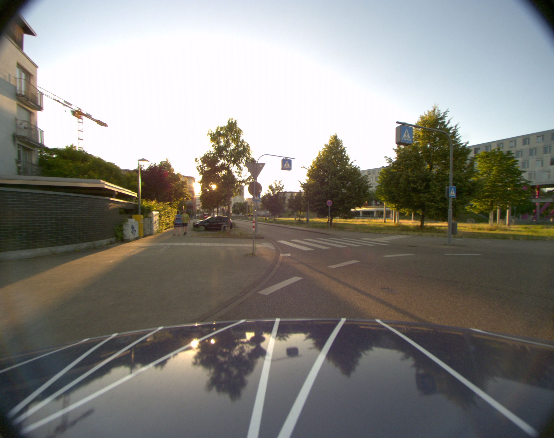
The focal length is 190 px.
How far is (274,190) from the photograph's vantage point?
128 feet

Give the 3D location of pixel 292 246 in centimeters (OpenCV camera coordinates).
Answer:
(84, 145, 1109)

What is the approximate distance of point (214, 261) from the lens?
6845mm

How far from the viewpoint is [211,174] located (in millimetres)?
11888

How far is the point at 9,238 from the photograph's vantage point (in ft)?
17.3

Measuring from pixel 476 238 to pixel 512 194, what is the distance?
31.6 ft

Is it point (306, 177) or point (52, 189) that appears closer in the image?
point (52, 189)

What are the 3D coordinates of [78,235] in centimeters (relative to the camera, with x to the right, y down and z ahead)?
(-697, 50, 680)

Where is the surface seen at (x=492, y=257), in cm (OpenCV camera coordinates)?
(889, 152, 807)

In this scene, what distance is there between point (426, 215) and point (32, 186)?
2322 centimetres

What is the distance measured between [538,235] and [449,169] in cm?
815

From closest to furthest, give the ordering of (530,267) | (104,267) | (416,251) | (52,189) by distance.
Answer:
1. (104,267)
2. (530,267)
3. (52,189)
4. (416,251)

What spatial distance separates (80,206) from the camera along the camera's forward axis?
22.4ft

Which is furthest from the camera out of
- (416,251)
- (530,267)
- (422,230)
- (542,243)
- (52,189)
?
(422,230)

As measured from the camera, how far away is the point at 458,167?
15.3 m

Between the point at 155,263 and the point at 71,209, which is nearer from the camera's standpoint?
the point at 155,263

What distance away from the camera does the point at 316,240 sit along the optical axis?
44.9 feet

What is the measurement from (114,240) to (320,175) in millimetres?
19542

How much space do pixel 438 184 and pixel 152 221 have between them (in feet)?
68.5

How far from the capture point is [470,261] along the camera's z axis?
24.1 feet

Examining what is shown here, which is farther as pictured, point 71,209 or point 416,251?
point 416,251

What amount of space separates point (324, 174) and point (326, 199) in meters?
3.05

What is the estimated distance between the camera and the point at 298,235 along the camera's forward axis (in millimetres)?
17033
